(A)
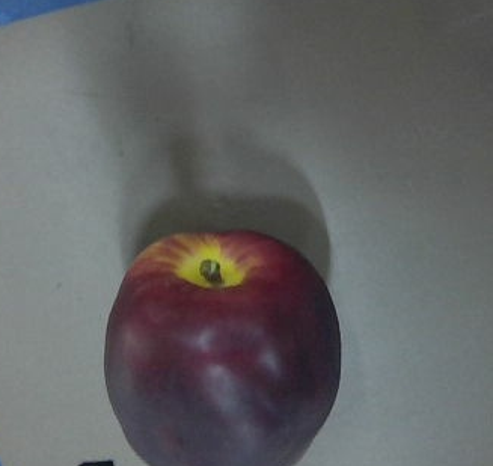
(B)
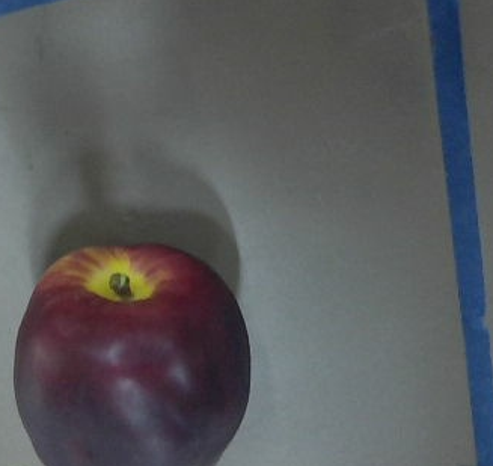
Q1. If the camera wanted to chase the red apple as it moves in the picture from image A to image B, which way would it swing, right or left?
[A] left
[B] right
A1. A

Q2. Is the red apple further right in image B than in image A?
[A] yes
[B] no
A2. B

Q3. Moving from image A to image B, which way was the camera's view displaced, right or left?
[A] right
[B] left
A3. A

